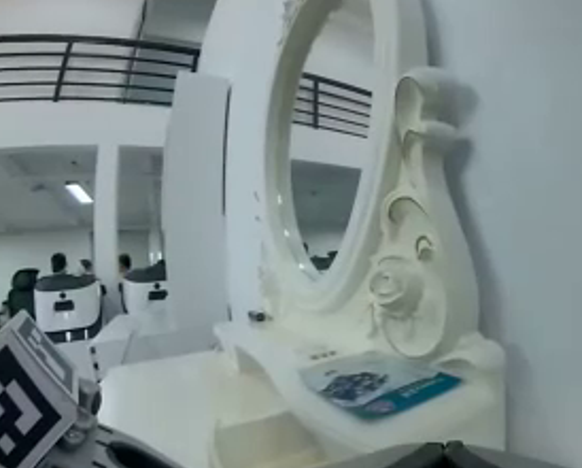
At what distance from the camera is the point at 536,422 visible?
21.0cm

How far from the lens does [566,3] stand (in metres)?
0.202

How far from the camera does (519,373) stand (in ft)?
0.767

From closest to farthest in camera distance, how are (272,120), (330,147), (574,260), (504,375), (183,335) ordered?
(574,260)
(504,375)
(330,147)
(272,120)
(183,335)

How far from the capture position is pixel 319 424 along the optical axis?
0.239 metres

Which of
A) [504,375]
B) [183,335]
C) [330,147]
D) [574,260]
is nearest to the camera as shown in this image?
[574,260]

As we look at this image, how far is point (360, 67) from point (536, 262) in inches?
18.14

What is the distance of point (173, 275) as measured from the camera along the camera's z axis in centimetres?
154.6

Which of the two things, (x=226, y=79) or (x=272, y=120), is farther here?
(x=226, y=79)

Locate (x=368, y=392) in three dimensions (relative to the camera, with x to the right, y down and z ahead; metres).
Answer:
(0.062, 0.145, 0.271)

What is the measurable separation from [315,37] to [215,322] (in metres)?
1.215

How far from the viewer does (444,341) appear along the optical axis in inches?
10.47

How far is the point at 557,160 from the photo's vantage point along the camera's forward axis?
21.4cm

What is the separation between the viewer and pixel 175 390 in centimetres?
69.1

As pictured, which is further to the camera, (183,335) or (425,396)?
(183,335)

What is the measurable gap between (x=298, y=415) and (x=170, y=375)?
623 millimetres

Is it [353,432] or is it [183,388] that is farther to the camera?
[183,388]

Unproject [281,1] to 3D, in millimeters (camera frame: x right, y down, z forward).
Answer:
(-94, -777, 1053)

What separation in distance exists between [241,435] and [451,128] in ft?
1.250

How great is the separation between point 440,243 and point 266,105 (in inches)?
25.20

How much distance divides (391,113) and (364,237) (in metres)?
0.147

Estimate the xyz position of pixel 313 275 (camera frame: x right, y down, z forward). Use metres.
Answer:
(0.040, 0.078, 0.628)

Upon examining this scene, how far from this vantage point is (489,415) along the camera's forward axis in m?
0.218
